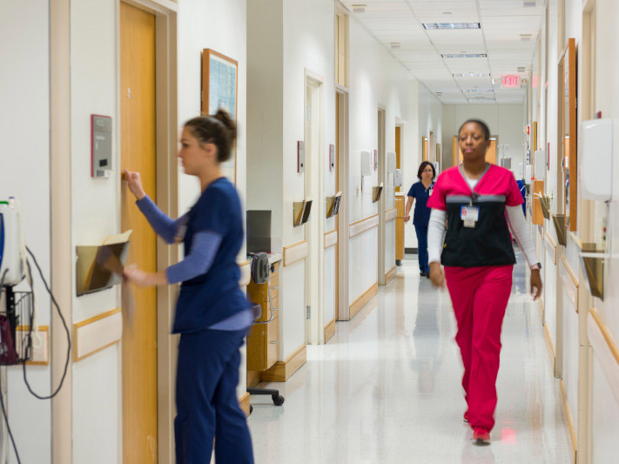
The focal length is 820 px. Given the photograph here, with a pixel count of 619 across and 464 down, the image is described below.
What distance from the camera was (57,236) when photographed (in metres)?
2.90

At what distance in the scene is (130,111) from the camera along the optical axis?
141 inches

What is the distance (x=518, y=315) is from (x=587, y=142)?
676 cm

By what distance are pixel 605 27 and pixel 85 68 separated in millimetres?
2009

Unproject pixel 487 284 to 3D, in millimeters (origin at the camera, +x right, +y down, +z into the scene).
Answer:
(1010, 296, 4642)

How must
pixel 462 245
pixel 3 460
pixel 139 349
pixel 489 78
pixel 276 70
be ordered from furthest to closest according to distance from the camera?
pixel 489 78 > pixel 276 70 > pixel 462 245 > pixel 139 349 > pixel 3 460

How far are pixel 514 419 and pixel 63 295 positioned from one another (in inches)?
129

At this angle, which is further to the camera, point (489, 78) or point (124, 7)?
point (489, 78)

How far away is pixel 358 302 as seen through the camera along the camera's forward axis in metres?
9.42

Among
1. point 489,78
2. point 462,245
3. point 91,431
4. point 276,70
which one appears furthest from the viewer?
point 489,78

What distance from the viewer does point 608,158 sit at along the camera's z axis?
8.85ft

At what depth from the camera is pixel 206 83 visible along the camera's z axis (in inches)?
168

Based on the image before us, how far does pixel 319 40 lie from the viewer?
7.32 meters

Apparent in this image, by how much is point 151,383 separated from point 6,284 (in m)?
1.48

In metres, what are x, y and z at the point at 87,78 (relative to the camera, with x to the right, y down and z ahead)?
(-0.83, -0.57, 3.07)

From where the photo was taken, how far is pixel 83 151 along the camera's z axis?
304 centimetres

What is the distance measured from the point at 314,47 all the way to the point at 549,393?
3.48 meters

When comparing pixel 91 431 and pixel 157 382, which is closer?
pixel 91 431

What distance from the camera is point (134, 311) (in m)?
3.64

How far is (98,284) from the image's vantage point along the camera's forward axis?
10.3 ft

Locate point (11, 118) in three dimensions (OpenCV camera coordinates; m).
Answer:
(-1.03, -0.39, 2.84)

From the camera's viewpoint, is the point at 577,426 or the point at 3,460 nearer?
the point at 3,460

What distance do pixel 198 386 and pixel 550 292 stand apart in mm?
5018
